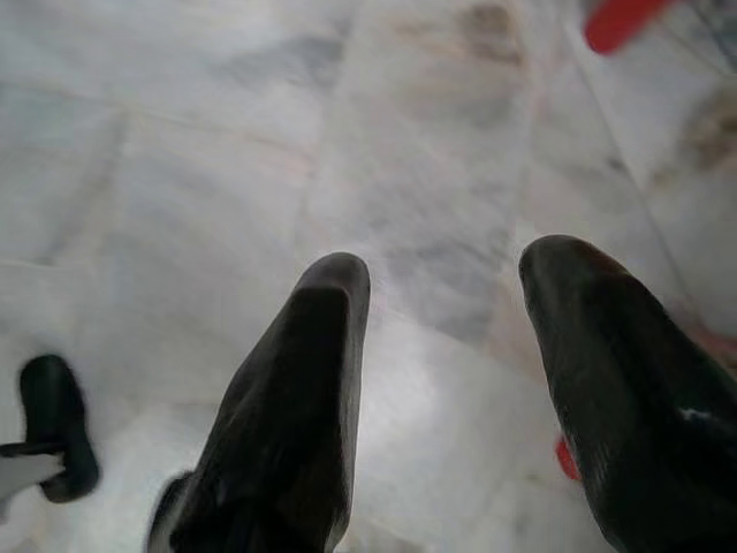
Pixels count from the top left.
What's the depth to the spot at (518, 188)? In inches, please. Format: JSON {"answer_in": 29.3}
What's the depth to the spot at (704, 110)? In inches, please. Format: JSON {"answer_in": 34.3}
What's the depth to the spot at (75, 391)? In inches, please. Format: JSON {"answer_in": 24.4}
